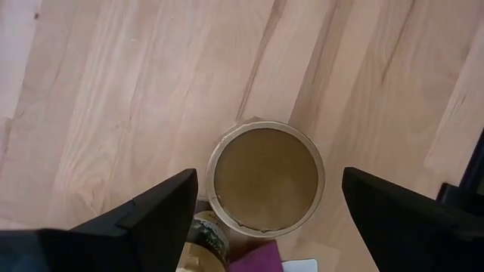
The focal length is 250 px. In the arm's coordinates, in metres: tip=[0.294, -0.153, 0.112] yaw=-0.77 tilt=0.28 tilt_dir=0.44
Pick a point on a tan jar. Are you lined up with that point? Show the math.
Tan jar: pixel (265, 176)
Going straight down, the gripper lands at: (262, 175)
Error right in the image ≈ 0.001 m
Error up in the image ≈ 0.000 m
Image right, in the arm's axes = (cos(yaw), sin(yaw)) = (cos(-0.77), sin(-0.77)) = (0.718, -0.696)
Image up, in the arm's axes = (-sin(yaw), cos(yaw)) = (0.696, 0.718)
Move = error right · image right + error up · image up = 0.001 · (0.718, -0.696) + 0.000 · (0.696, 0.718) = (0.001, -0.001) m
New position = tip + move = (0.294, -0.153) + (0.001, -0.001) = (0.295, -0.154) m
Distance to move = √(0.001² + (-0.001)²) = 0.001 m
Lined up (within 0.02 m)? 0.001 < 0.02, so yes
